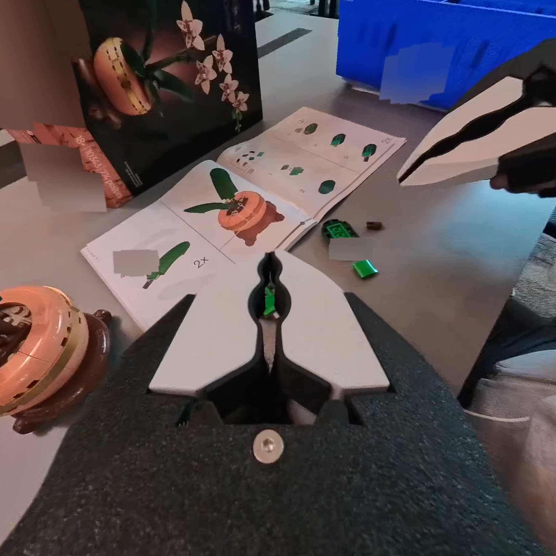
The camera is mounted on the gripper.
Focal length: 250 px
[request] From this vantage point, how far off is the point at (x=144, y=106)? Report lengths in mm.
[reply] 263mm
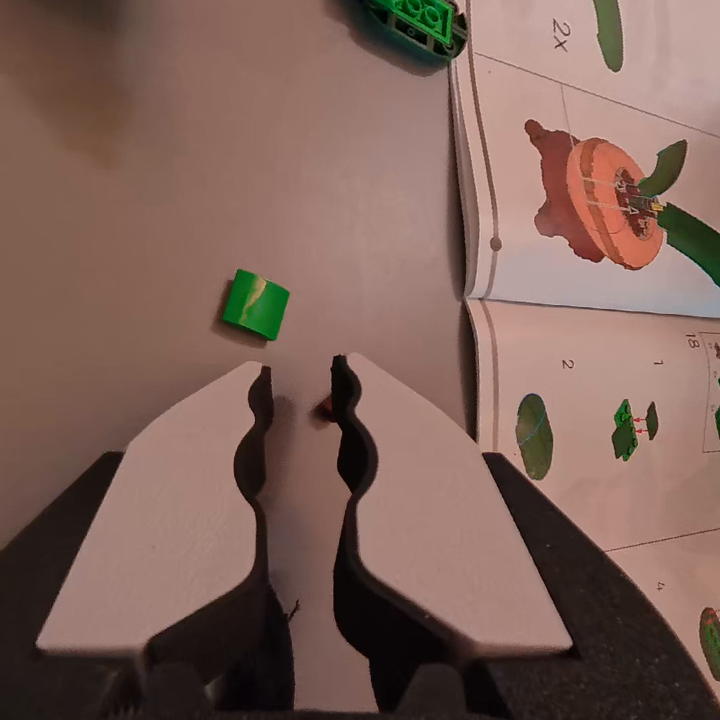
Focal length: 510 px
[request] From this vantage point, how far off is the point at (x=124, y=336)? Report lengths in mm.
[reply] 134mm
